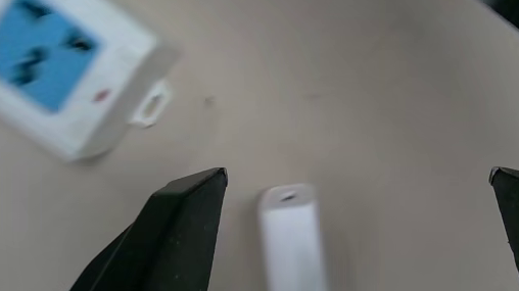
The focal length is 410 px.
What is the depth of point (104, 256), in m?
0.064
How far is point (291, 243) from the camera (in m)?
0.165
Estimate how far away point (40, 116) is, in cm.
15.1
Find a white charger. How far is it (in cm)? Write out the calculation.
Pixel: (293, 249)
Edges: (264, 256), (323, 248)
Apparent size = √((323 − 264)² + (256 − 248)²) = 60 px
Real size ≈ 2.4 cm
Distance = focal length × real size ÷ apparent size = 410 × 2.4 ÷ 60 = 16.4 cm
